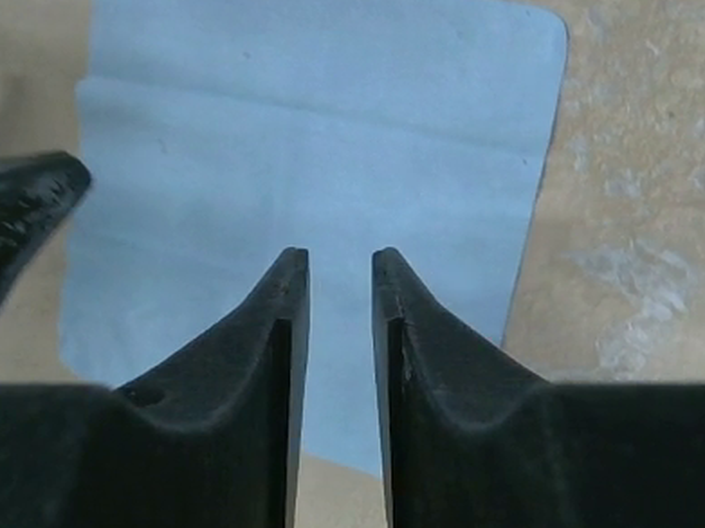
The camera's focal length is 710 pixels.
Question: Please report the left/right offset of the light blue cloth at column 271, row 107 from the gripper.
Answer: 0.020 m to the left.

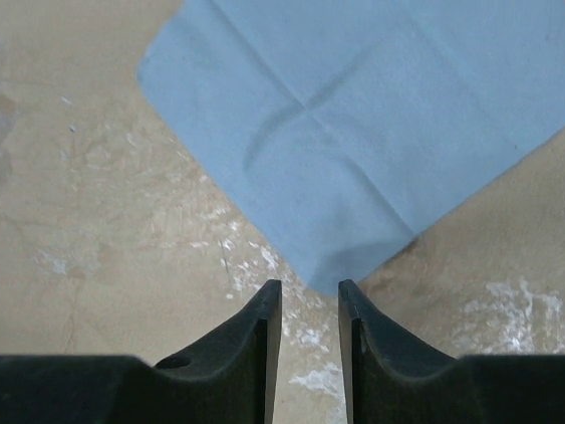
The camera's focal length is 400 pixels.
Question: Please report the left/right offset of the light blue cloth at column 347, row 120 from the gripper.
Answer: 0.015 m to the right.

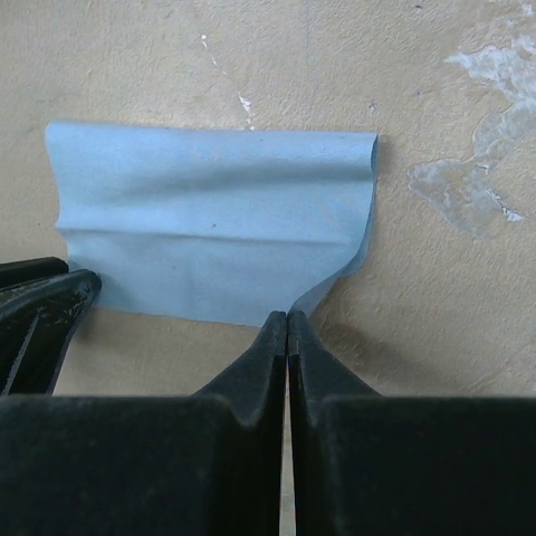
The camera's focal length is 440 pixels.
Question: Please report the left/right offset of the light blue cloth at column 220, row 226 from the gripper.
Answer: 0.026 m to the left.

